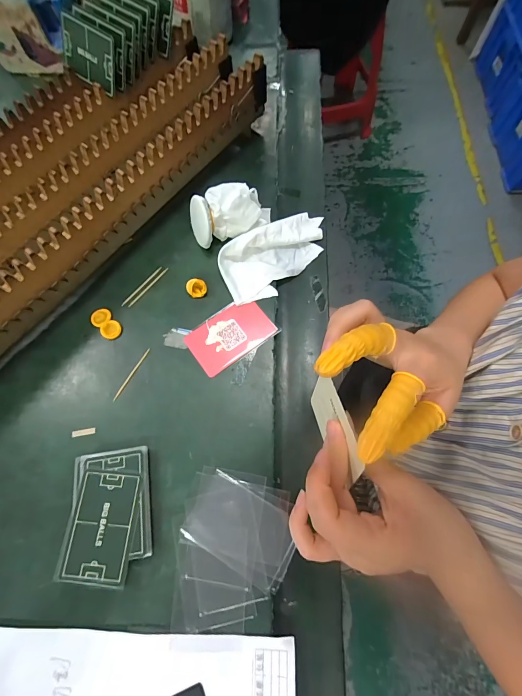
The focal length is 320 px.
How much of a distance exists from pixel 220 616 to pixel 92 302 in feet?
1.053

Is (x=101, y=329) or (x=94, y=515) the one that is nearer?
(x=94, y=515)

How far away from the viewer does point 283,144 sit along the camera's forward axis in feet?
1.416

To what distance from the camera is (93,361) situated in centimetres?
32.7

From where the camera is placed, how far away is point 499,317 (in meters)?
0.258

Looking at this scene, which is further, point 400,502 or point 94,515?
point 94,515

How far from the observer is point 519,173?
1253 millimetres

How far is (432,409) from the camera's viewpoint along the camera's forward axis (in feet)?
0.733

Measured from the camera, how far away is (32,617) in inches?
10.04

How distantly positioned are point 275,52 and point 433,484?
0.610 m

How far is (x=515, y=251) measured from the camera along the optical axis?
1257 millimetres

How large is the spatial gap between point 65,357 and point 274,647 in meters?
0.320

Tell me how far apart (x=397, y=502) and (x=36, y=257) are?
35.4 centimetres

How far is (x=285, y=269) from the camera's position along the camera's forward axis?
1.185 ft

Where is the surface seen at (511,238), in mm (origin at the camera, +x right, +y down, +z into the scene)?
(997, -435, 1260)

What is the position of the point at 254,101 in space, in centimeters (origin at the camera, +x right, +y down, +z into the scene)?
(-0.7, -30.0, 38.5)

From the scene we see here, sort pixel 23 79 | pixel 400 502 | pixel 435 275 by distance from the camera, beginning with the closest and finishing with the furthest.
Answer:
pixel 400 502, pixel 23 79, pixel 435 275

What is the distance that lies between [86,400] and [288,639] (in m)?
0.271

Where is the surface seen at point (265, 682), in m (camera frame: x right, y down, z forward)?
(0.004, 0.253, 0.240)

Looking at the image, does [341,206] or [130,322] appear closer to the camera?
[130,322]

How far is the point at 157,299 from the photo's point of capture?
353 millimetres

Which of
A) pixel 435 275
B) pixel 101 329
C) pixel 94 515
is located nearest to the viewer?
pixel 94 515

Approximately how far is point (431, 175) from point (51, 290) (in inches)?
61.41
